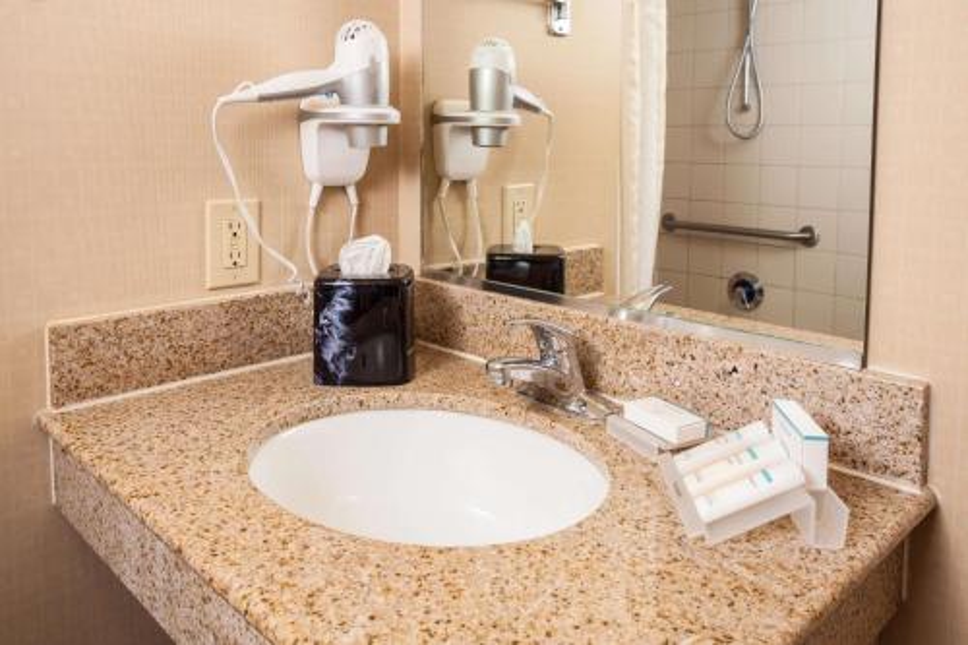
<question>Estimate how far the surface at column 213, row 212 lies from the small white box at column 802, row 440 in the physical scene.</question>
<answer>Around 76 cm.</answer>
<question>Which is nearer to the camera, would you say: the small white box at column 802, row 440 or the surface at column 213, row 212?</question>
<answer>The small white box at column 802, row 440.</answer>
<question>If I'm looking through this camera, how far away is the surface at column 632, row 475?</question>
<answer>Around 128 cm.</answer>
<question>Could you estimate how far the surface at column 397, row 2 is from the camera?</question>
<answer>Around 170 cm.</answer>
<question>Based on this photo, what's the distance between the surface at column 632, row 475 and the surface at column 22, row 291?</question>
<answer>Around 69 cm.</answer>
